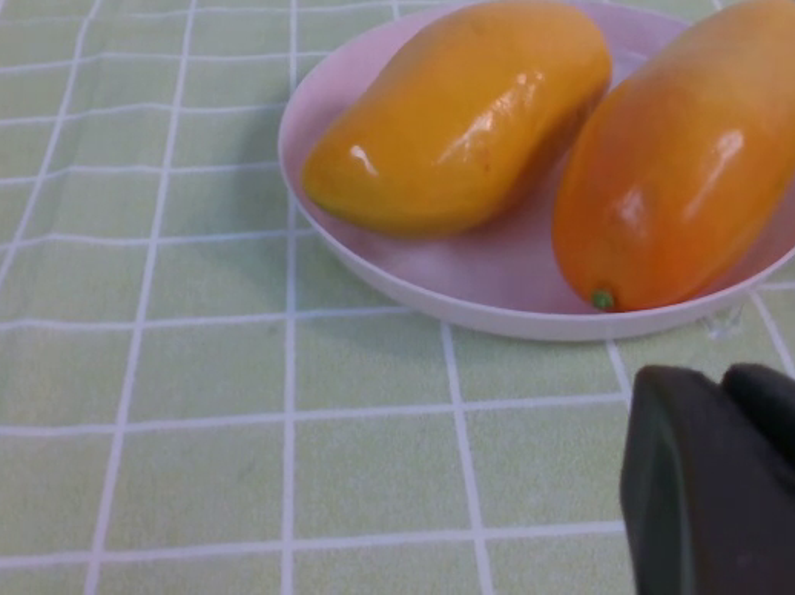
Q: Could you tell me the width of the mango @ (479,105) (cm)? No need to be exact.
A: Something like 6 cm.
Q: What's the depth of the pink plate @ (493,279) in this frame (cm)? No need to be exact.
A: That's 29 cm.
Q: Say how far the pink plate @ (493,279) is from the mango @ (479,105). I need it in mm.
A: 55 mm or so.
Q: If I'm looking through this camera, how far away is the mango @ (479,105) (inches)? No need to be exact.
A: That's 11 in.
